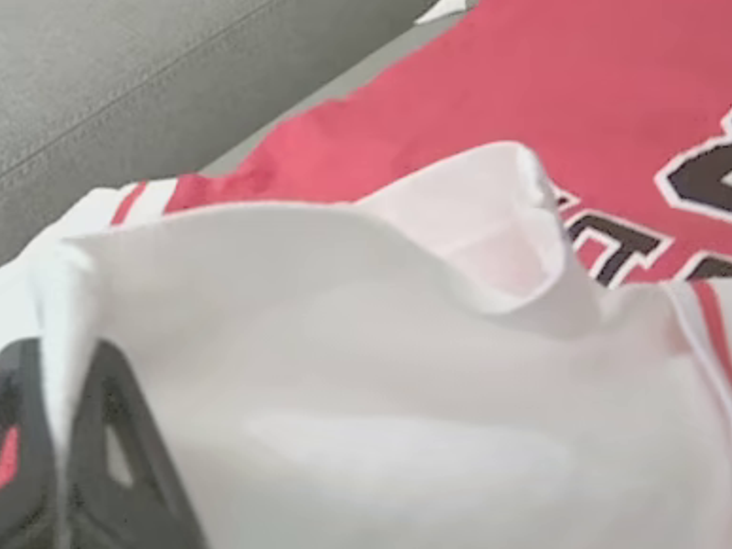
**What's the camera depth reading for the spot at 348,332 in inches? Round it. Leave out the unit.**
5

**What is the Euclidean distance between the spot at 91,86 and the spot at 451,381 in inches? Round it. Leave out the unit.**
15

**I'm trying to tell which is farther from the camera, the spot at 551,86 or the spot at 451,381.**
spot at 551,86

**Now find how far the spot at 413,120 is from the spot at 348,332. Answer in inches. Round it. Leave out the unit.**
8

